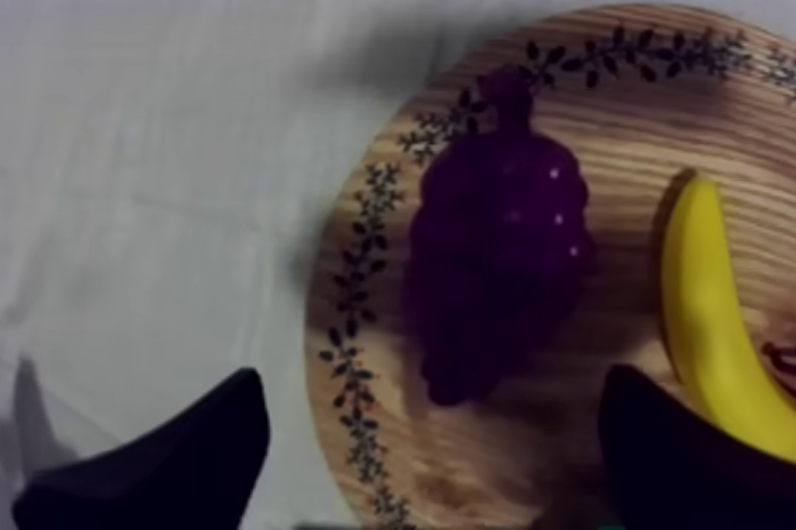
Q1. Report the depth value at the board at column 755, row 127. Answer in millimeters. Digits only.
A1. 189

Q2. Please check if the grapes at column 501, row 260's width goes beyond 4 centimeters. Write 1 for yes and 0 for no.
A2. 1

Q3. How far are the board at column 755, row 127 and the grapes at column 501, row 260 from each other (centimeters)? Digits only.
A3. 11.7

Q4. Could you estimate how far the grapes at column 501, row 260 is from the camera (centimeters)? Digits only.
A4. 18.0

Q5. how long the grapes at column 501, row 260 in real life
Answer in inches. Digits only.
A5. 5.1

